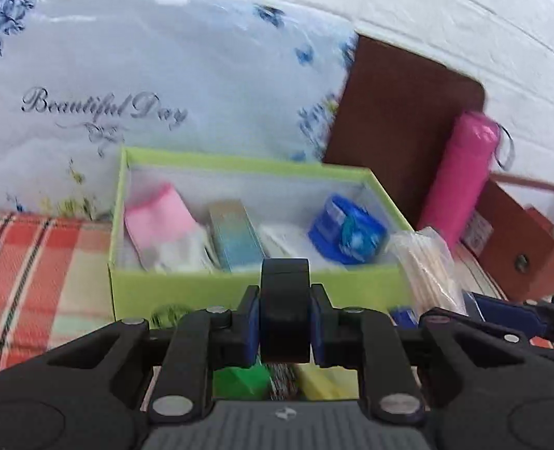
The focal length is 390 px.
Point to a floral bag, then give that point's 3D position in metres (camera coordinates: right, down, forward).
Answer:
[94, 98], at (-0.179, -0.121, 0.331)

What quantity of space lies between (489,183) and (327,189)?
0.254 metres

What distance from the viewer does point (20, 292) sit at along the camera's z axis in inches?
11.52

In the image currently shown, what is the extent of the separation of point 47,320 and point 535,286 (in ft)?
1.836

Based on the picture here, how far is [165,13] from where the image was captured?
11.83 inches

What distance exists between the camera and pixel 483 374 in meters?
0.070

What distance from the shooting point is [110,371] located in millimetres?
74

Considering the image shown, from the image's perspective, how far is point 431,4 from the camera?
36.5 cm

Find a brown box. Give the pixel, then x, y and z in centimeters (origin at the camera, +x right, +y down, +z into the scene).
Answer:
[550,243], at (34.1, 2.9, 39.3)

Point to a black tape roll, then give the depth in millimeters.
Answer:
(286,305), 134 millimeters

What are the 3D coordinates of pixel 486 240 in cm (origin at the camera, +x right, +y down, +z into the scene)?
(30.3, 2.6, 50.1)

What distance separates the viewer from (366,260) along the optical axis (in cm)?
41.2

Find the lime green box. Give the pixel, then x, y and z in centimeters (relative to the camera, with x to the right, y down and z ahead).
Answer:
(198, 290), at (-5.7, 4.7, 27.1)

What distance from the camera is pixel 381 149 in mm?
447

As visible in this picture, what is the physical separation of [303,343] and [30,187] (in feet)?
1.259

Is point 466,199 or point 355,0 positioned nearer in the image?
point 355,0

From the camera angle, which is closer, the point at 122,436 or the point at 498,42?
the point at 122,436

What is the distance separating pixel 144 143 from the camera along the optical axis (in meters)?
0.373

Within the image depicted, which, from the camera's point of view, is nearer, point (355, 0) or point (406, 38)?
point (355, 0)

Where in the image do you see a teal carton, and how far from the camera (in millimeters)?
[234,238], 376 millimeters

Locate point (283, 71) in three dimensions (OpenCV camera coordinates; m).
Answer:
(0.006, -0.152, 0.360)

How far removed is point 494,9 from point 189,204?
1.482 ft

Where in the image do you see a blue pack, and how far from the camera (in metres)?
(345, 233), 0.393 metres
